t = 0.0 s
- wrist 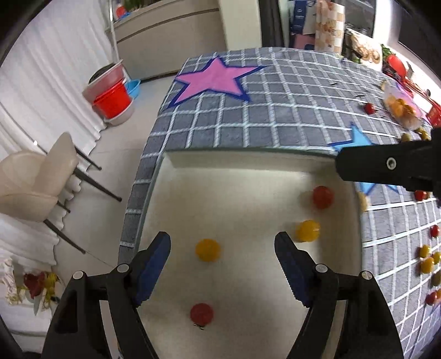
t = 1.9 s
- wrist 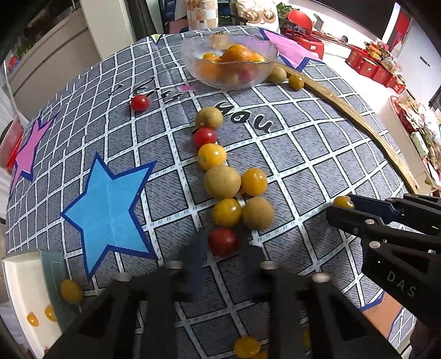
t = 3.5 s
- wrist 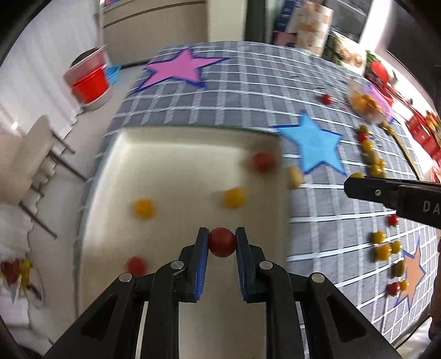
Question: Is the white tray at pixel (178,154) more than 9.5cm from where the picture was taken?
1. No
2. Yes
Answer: 2

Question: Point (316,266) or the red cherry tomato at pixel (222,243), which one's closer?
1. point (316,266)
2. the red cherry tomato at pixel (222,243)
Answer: 2

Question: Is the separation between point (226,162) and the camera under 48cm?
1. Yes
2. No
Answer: 1

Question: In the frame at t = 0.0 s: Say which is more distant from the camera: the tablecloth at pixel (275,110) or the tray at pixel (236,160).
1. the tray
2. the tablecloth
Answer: 2

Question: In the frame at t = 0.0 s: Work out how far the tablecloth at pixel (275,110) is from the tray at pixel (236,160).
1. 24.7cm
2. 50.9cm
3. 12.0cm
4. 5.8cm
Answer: 3

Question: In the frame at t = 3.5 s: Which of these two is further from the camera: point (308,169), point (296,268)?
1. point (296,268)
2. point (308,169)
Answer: 2

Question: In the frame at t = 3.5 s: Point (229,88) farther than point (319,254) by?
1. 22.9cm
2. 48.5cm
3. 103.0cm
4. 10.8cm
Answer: 4

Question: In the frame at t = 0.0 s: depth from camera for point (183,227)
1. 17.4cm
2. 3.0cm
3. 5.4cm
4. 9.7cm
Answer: 1

